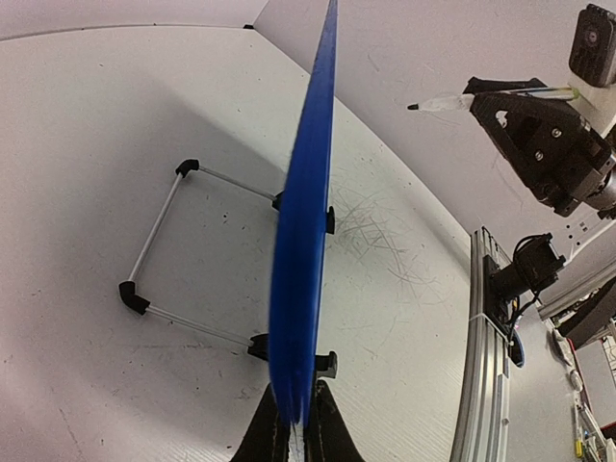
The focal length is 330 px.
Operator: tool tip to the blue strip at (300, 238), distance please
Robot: 6.4 cm
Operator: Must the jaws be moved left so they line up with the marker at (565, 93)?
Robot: no
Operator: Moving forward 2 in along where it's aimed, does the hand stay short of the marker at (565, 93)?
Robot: yes
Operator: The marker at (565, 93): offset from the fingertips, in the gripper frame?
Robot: right by 18.4 cm, up by 9.9 cm, forward by 12.5 cm
